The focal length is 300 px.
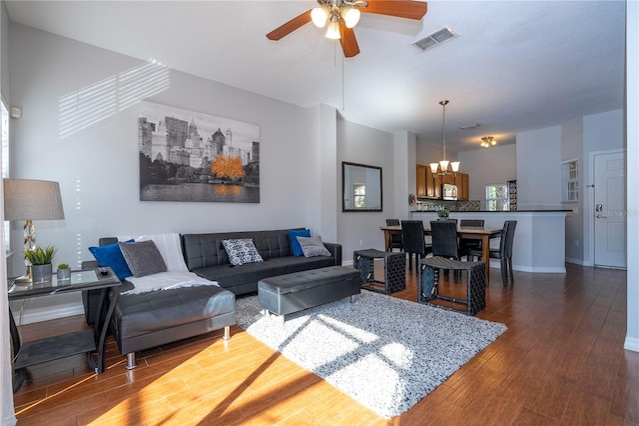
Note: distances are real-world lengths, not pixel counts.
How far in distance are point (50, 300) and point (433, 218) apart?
21.6 ft

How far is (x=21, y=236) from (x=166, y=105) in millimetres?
2119

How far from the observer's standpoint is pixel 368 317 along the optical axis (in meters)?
3.06

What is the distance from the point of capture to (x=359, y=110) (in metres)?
5.70

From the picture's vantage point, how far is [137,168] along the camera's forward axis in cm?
375

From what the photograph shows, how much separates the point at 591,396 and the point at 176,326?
2.82 meters

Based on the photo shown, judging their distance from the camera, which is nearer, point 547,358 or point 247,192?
point 547,358

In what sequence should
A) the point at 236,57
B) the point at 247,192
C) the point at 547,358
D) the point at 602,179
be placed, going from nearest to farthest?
the point at 547,358
the point at 236,57
the point at 247,192
the point at 602,179

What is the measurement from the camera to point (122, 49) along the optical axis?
3.54 m

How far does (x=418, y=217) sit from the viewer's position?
23.1 feet

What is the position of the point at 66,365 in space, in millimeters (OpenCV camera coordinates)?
(-1868, 1124, 2230)

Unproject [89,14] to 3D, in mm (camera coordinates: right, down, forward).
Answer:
(-2219, -1911, 2914)

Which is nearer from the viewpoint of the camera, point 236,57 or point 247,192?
point 236,57

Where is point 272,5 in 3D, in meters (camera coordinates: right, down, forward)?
(-0.43, -1.89, 2.75)

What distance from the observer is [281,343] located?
254 cm

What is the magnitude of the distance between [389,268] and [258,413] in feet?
8.74

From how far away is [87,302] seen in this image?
2.88 meters

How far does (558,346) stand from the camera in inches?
96.7

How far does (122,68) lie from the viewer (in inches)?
143

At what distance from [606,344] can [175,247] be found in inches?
171

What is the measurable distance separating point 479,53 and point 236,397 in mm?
4231

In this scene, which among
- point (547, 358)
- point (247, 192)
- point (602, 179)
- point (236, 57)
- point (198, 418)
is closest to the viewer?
point (198, 418)
